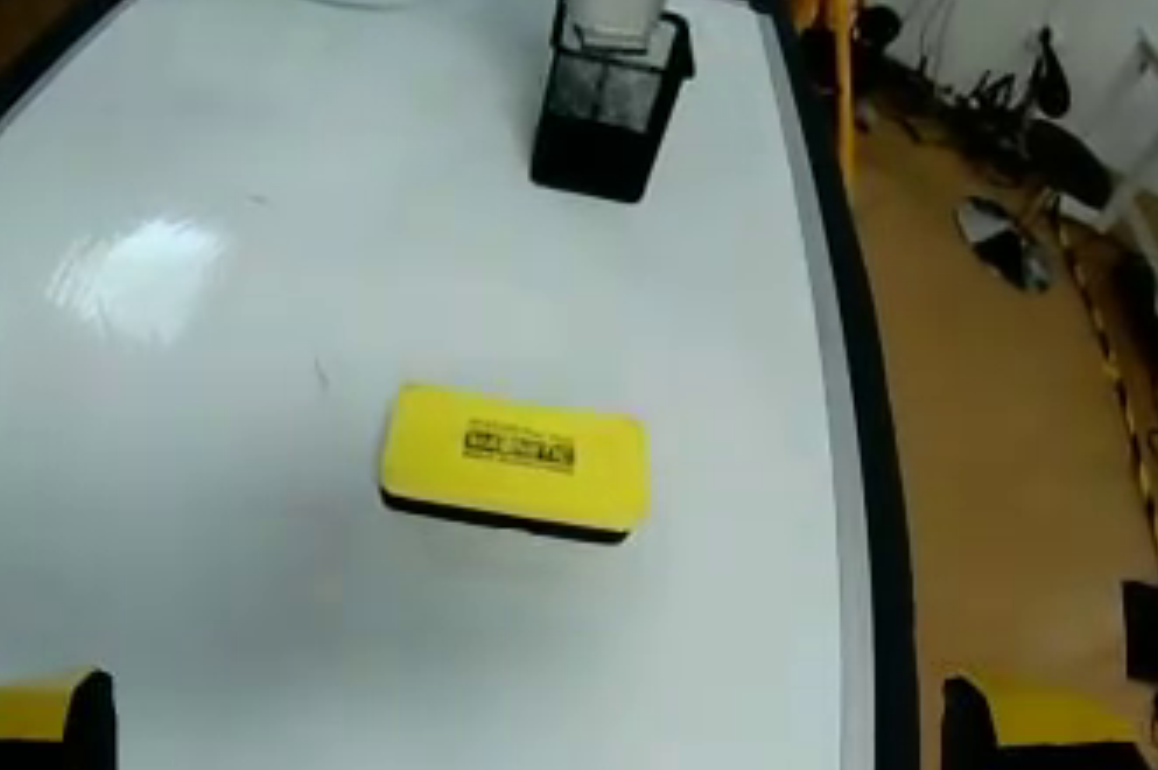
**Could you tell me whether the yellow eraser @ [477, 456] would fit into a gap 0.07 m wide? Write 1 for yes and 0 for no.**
1

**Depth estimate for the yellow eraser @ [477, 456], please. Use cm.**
29.8

